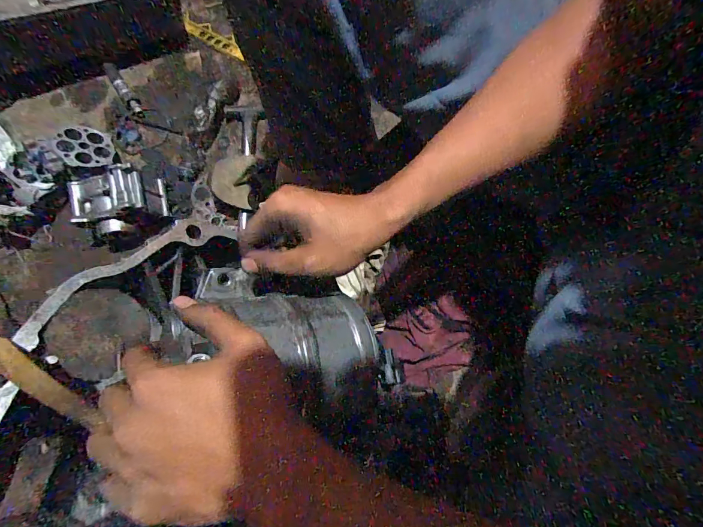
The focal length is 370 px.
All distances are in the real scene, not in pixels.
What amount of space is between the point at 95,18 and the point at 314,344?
0.778m

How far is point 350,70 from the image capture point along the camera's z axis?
1.165 ft

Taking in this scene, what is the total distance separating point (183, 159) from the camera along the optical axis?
27.00 inches

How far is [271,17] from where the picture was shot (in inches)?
13.18

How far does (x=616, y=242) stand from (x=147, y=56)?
859mm

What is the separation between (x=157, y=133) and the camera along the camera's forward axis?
69.9 centimetres

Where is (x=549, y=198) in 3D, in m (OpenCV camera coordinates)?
(0.168, -0.055, 0.310)

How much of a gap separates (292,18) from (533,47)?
0.683 feet

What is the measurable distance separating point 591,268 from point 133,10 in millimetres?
855

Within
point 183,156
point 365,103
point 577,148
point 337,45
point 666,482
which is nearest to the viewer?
point 666,482

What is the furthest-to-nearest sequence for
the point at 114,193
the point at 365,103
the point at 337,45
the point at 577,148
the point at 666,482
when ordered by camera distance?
the point at 114,193 → the point at 365,103 → the point at 337,45 → the point at 577,148 → the point at 666,482

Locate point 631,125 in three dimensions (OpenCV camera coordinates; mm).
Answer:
(208, -103, 272)

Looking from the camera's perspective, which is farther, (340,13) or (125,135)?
(125,135)

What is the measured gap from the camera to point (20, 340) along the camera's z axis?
0.221 metres

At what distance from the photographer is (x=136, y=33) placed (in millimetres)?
706

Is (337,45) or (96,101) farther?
(96,101)

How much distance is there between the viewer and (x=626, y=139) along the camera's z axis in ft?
0.907

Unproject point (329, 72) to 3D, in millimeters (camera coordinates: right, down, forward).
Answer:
(-21, -188, 361)

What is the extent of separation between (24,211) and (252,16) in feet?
1.760

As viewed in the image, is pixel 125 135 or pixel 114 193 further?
pixel 125 135

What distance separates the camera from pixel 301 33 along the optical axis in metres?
0.341

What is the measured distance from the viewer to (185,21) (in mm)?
724

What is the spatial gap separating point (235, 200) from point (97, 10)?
16.99 inches
